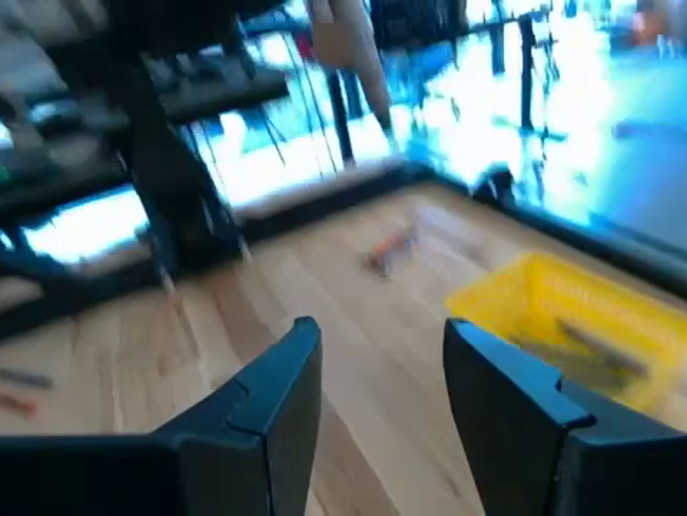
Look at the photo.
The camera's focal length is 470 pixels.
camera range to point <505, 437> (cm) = 7.4
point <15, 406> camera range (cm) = 45.6
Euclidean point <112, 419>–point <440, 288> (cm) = 34.3
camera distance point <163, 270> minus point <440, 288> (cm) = 10.4
